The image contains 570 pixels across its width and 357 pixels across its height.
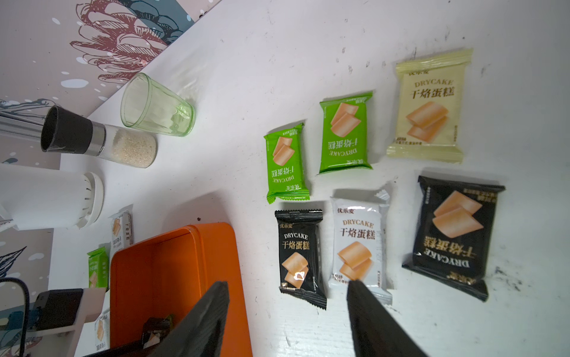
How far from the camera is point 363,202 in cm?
18.5

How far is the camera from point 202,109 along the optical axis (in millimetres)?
328

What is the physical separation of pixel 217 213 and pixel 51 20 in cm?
46.2

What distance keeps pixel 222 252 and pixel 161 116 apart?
0.646ft

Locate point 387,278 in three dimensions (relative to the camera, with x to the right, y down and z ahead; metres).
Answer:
(0.093, 0.086, 0.181)

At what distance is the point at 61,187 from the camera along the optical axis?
1.269ft

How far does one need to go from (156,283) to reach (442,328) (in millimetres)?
372

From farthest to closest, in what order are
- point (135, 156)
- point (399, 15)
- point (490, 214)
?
point (135, 156), point (399, 15), point (490, 214)

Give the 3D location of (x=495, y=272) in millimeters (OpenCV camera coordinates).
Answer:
(158, 67, 150)

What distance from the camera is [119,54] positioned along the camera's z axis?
1.443 ft

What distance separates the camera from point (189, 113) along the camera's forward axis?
1.060 ft

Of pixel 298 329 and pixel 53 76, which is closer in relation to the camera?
pixel 298 329

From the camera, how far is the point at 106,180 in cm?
45.0

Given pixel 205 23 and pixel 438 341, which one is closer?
pixel 438 341

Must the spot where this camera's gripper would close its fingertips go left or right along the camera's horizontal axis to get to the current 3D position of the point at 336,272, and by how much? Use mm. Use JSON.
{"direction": "right", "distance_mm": 48}

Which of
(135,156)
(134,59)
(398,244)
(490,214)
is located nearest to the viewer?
(490,214)

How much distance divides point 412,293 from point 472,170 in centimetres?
10.7

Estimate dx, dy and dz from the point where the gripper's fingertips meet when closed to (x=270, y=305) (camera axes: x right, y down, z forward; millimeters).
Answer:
(-18, 87, 135)

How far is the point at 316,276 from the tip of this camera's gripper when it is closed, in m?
0.114

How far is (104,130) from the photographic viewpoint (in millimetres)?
312

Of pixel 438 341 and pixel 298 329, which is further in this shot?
pixel 298 329

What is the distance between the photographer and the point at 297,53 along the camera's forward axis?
0.843 ft

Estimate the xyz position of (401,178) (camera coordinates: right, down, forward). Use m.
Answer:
(0.109, 0.001, 0.186)

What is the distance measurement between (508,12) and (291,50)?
0.204m

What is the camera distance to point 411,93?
0.178 m

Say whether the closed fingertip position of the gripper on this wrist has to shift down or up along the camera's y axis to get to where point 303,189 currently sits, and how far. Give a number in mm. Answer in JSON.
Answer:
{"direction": "up", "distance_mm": 38}

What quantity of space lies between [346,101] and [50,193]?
1.765 feet
